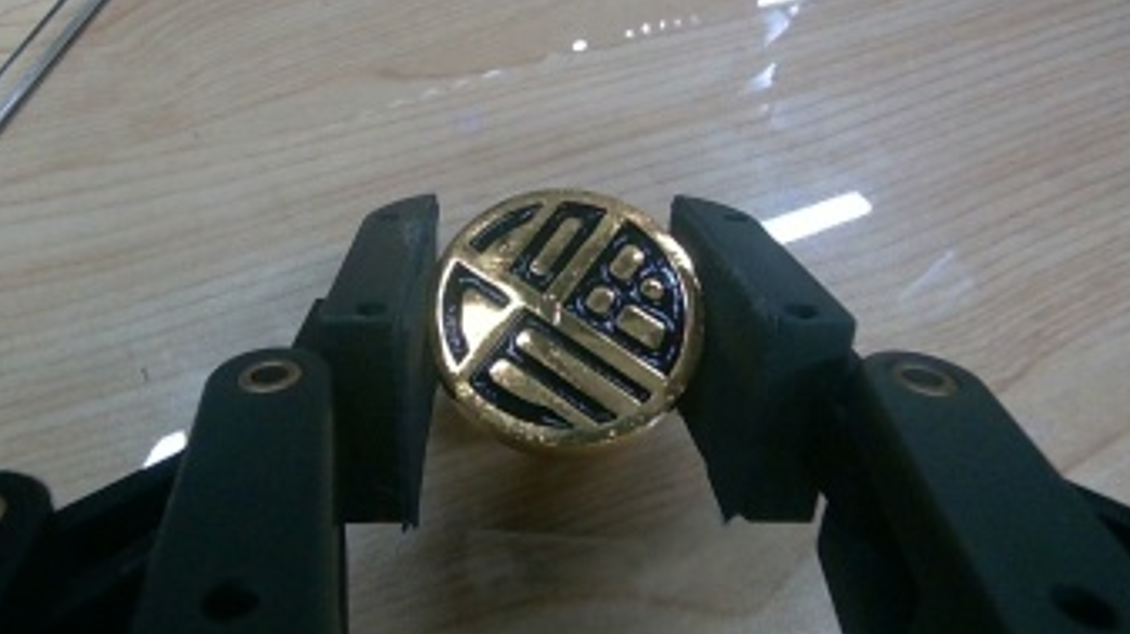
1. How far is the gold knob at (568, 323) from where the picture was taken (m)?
Around 0.087 meters.
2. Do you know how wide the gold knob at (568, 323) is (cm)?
Around 3.1 centimeters.
